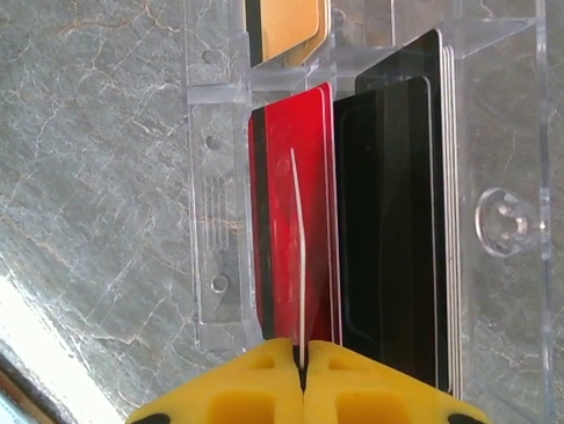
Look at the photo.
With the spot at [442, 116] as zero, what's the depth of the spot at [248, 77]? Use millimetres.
~93 mm.
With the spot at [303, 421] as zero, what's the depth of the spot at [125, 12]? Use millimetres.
~131 mm.
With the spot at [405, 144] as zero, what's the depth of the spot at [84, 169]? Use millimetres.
~87 mm.
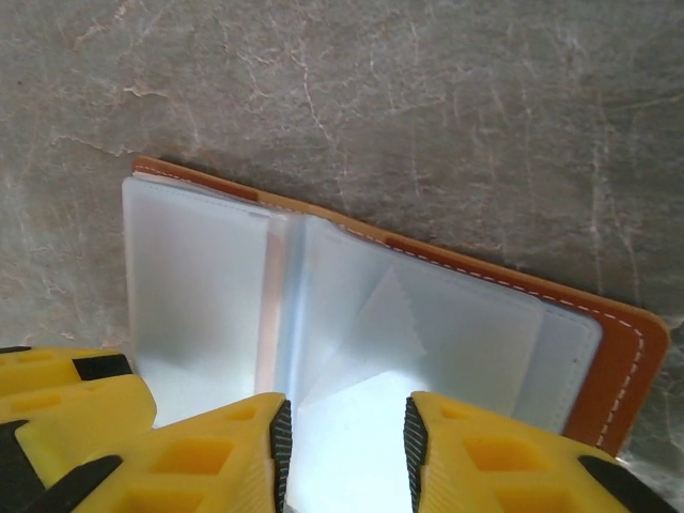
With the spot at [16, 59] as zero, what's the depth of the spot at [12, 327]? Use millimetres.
~86 mm.
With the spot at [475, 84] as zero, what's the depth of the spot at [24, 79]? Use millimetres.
~98 mm.
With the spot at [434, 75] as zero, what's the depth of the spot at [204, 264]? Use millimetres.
~35 mm.
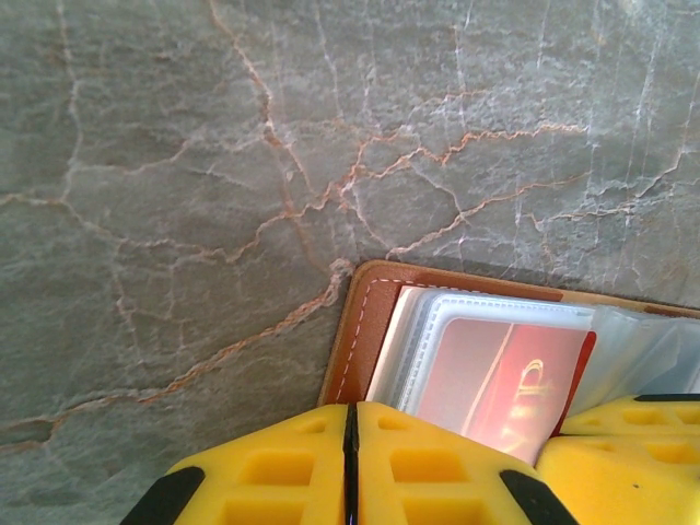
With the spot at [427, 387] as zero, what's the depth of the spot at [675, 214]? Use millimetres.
~30 mm.
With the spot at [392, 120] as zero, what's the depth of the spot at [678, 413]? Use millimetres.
~43 mm.
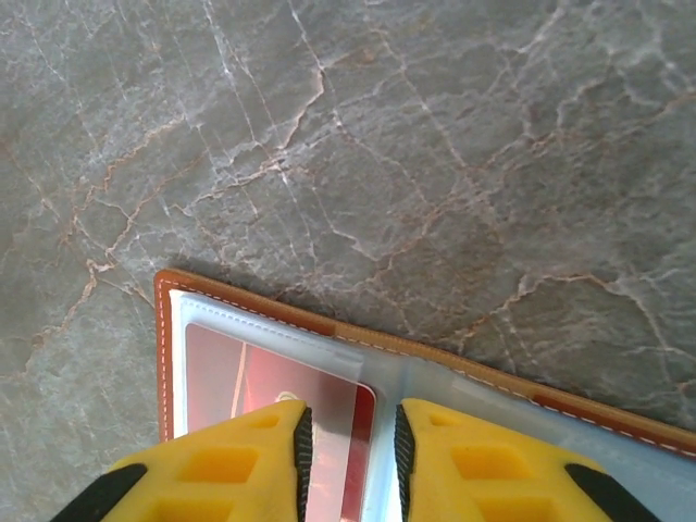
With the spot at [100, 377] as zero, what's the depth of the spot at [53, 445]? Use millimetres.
~32 mm.
